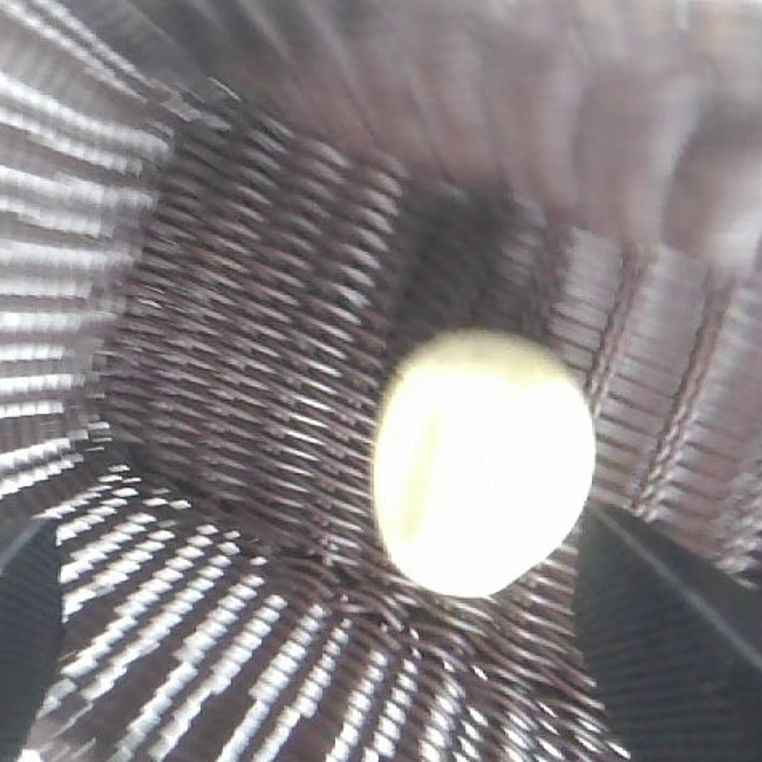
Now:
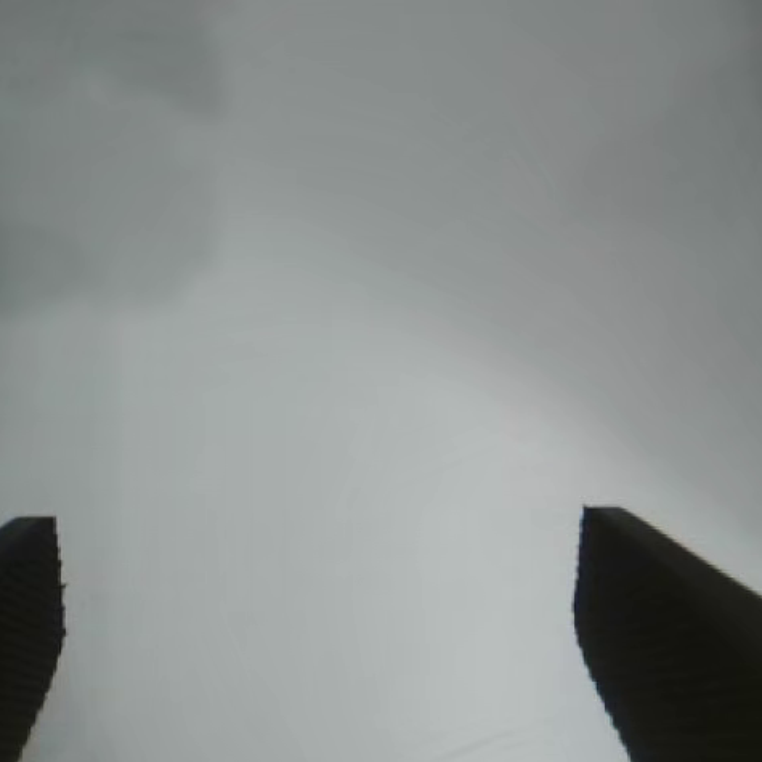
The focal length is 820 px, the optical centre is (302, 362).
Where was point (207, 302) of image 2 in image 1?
out of view
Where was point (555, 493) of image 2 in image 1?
out of view
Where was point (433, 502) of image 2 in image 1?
out of view
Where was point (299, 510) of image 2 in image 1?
out of view
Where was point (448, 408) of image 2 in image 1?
out of view
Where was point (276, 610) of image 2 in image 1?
out of view
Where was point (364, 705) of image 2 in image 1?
out of view
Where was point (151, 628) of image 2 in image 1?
out of view
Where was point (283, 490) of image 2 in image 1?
out of view
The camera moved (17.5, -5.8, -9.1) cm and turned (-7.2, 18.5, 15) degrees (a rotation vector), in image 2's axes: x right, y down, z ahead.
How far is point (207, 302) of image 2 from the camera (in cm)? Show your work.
Match in image 1: out of view, so can't triangulate
Estimated depth ≈ 30.9 cm
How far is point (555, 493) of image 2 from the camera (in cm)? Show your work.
Match in image 1: out of view, so can't triangulate
Estimated depth ≈ 33.2 cm
